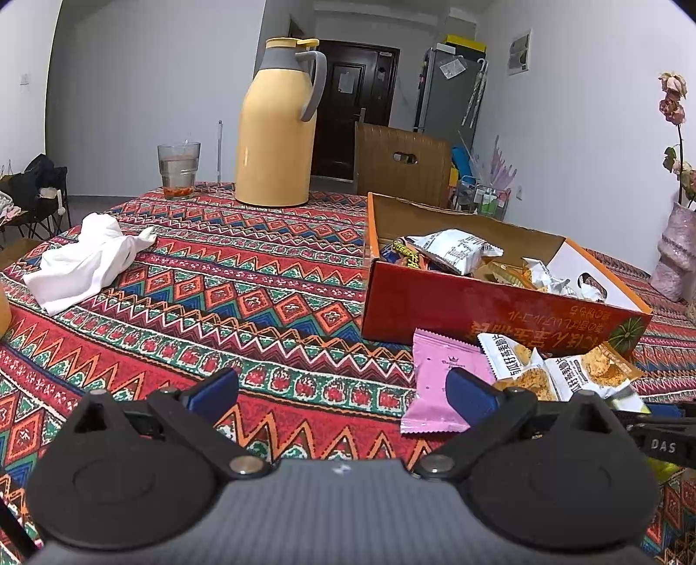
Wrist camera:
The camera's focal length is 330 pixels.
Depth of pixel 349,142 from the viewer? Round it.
Around 4.48 meters
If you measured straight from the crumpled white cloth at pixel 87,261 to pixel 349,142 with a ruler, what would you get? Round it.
Around 4.76 meters
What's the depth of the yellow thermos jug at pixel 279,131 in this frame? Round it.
Around 0.49 meters
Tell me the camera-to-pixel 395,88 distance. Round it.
Around 4.00 meters
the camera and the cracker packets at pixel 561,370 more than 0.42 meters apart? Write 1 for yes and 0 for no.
0
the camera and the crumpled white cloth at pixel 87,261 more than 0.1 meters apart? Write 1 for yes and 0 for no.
1
